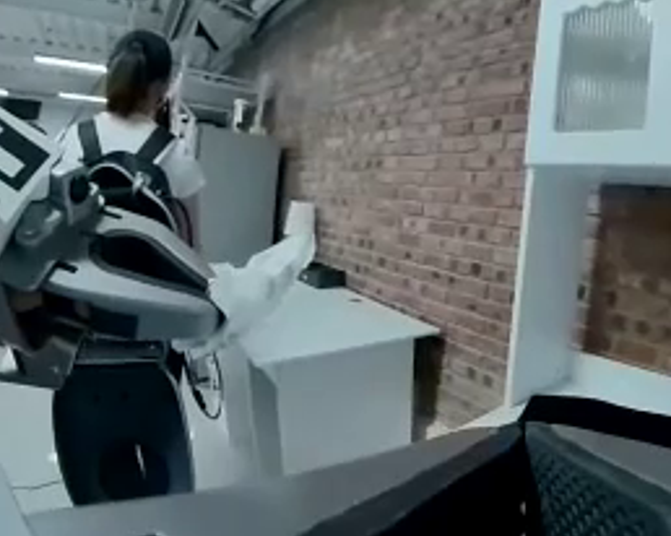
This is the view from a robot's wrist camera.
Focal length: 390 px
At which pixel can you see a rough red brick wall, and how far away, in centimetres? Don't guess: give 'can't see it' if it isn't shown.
(x=399, y=152), 157.0 centimeters

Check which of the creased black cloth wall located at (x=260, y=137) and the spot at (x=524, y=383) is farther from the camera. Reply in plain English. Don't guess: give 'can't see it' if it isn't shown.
can't see it

